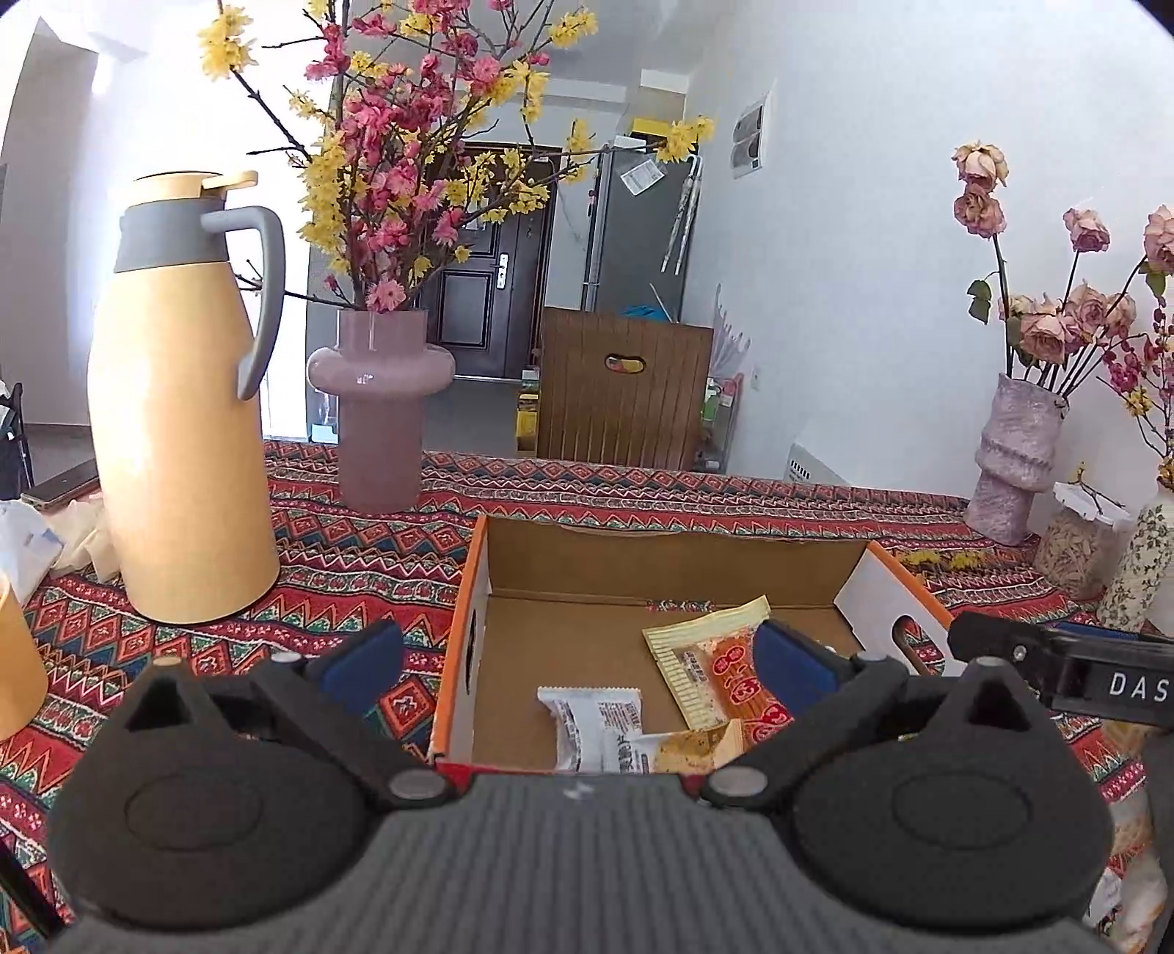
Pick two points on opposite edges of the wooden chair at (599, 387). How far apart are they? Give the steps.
Physical size ≈ 38.0 cm
Edges: (539, 382), (702, 398)
Size in the image = √((702 - 539)² + (398 - 382)²) = 164 px
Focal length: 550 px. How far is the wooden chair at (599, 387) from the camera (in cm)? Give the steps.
Distance from the camera = focal length × physical size / size in the image = 550 × 38.0 / 164 = 127.4 cm
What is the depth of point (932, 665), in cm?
31.7
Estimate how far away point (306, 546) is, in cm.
44.6
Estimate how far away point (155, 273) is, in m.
0.244
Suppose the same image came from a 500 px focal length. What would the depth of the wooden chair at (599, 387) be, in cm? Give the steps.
Distance from the camera = focal length × physical size / size in the image = 500 × 38.0 / 164 = 115.9 cm
